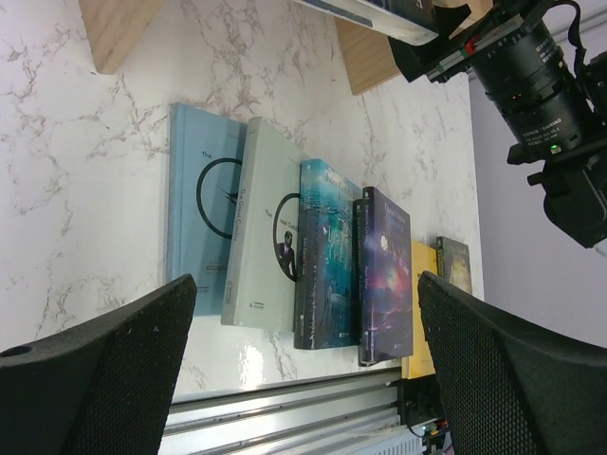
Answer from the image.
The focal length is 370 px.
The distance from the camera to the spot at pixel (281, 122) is 0.489 m.
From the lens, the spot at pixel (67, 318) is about 0.299 m away.
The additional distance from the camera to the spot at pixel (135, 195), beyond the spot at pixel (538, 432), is 0.278 m.
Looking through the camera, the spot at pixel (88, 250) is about 0.315 m away.
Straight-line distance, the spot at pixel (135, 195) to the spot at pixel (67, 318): 0.119 m.
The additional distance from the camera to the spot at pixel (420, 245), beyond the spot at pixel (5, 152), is 0.351 m.
